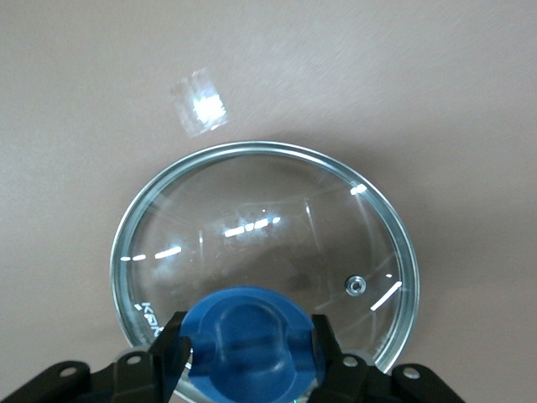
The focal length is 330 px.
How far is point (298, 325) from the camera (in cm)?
13.8
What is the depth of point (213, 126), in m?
0.173
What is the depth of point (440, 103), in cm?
16.3
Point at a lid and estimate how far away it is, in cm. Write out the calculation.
Pixel: (278, 217)
Endpoints: (116, 234), (416, 265)
Apparent size = √((416 − 116)² + (265 − 234)²) = 302 px
Actual size ≈ 16.6 cm
Distance = focal length × actual size ÷ apparent size = 330 × 16.6 ÷ 302 = 18.1 cm
